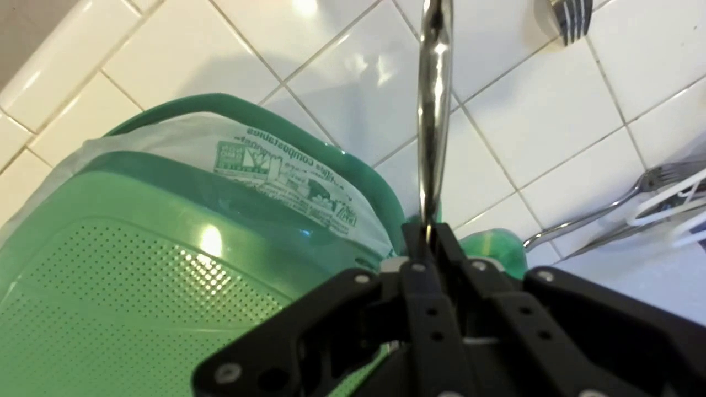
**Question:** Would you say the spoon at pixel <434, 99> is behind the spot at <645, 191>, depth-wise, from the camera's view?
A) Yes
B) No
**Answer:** B

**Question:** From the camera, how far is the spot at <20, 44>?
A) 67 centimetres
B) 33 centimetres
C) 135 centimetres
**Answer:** B

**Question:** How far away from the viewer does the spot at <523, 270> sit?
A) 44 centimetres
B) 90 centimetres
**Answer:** A

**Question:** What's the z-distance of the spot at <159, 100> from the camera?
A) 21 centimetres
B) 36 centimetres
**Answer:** B

